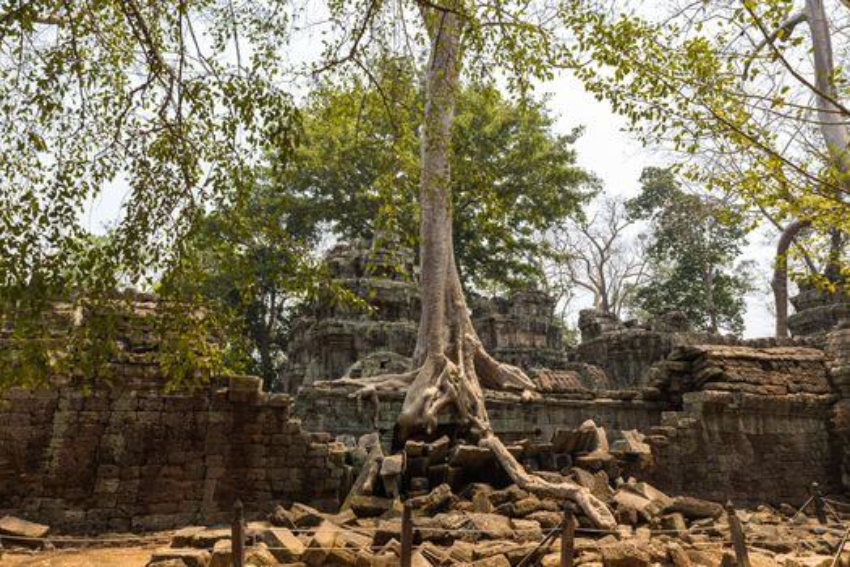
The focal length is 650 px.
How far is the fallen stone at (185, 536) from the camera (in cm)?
635.5
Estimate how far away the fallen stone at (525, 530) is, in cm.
655.9
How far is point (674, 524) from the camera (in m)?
7.51
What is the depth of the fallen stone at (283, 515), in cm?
714.8
